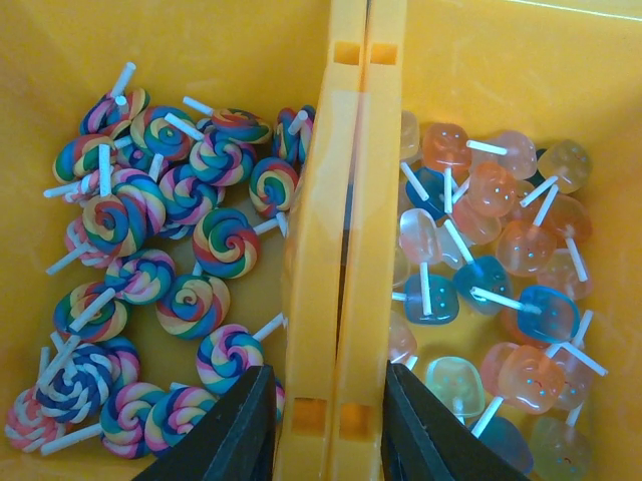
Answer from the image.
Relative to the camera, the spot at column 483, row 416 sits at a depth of 14.9 centimeters.
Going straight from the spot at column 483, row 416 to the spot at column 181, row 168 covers 15.3 centimeters.
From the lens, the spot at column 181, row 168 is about 15.9 centimeters away.
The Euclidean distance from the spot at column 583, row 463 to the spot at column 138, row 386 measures 17.2 centimeters.
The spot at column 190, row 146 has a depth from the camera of 16.1 centimeters.
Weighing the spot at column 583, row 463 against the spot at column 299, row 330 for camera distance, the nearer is the spot at column 299, row 330.
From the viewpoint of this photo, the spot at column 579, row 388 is 15.5 centimeters away.
